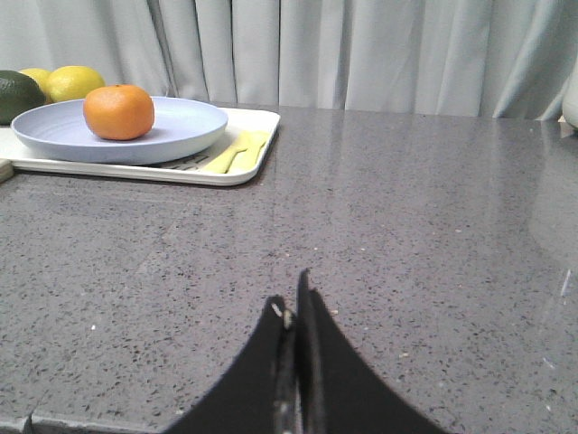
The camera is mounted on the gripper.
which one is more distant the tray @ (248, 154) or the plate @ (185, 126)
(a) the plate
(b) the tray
a
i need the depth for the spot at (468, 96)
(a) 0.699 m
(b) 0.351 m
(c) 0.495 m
a
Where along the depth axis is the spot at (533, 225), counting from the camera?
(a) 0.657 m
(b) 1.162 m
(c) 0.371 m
c
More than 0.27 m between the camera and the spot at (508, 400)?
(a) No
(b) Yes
a
